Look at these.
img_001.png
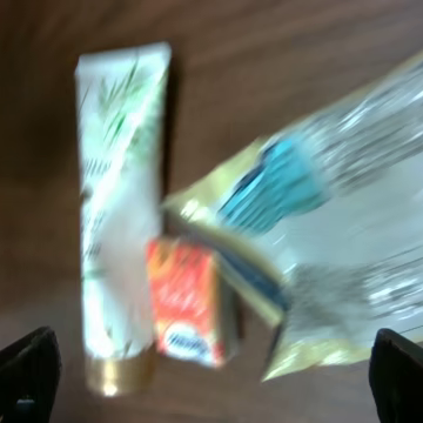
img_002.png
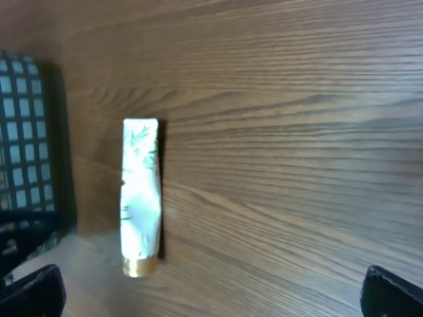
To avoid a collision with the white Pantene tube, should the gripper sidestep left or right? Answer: right
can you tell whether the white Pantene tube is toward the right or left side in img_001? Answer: left
